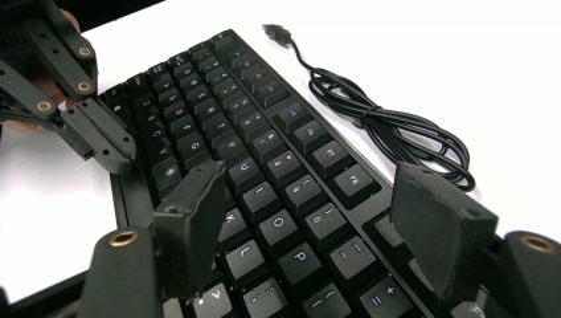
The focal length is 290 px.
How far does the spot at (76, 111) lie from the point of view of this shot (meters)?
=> About 0.151 meters
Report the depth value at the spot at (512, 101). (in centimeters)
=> About 17.2 centimeters
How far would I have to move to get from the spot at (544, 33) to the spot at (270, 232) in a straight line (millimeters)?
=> About 240 millimeters
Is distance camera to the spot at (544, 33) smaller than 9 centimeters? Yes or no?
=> No
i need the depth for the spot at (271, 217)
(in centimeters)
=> About 13.1 centimeters
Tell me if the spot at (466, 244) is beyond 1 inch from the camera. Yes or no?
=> Yes
